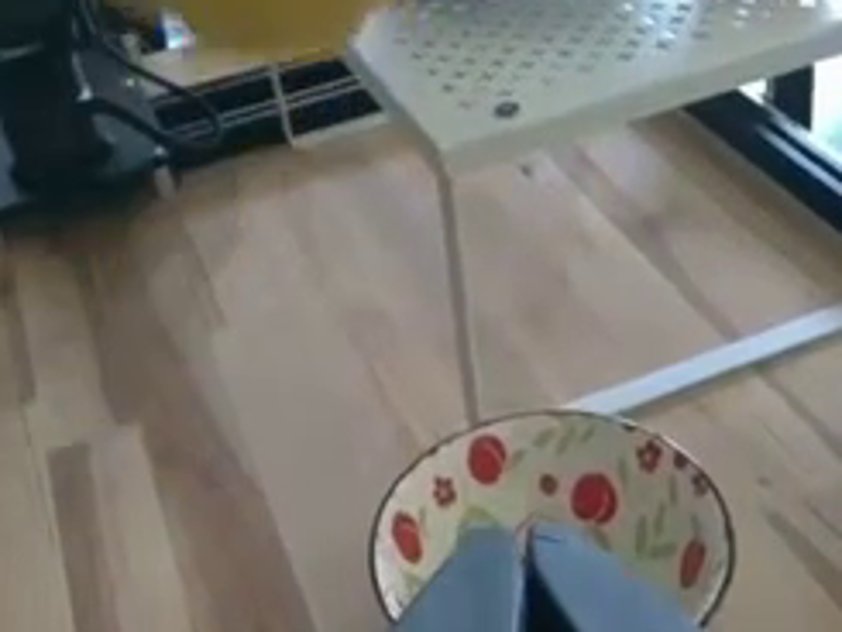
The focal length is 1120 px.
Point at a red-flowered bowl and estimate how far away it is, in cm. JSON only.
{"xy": [582, 468], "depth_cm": 41.6}
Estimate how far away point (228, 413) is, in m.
0.527
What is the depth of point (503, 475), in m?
0.423
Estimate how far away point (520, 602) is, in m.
0.086
